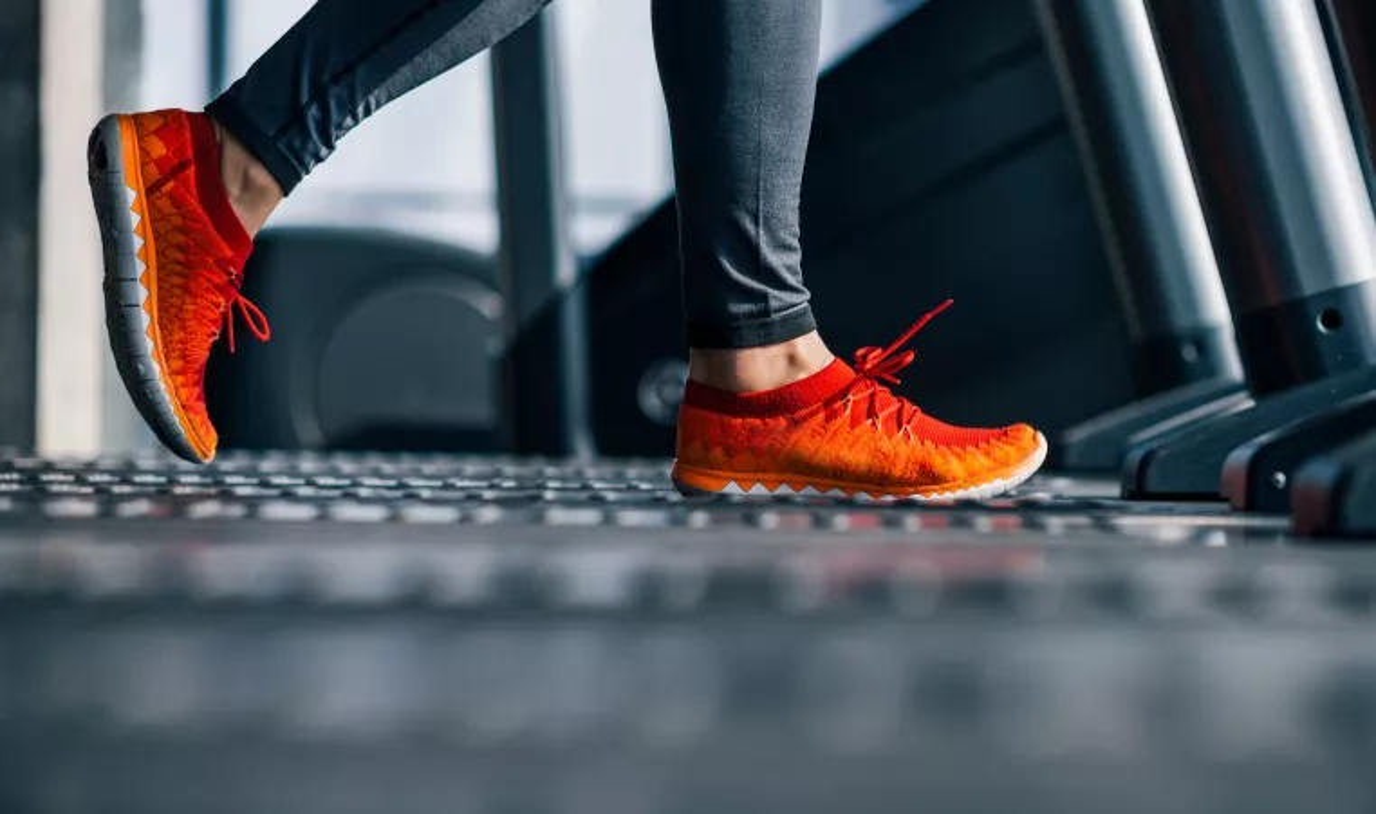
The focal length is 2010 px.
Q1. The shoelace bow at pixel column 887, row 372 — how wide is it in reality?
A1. roughly 0.2 feet

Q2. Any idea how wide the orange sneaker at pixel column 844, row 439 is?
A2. roughly 0.3 feet

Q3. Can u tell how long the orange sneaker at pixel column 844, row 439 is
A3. roughly 0.9 feet

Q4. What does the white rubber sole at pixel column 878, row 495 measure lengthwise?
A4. roughly 0.9 feet

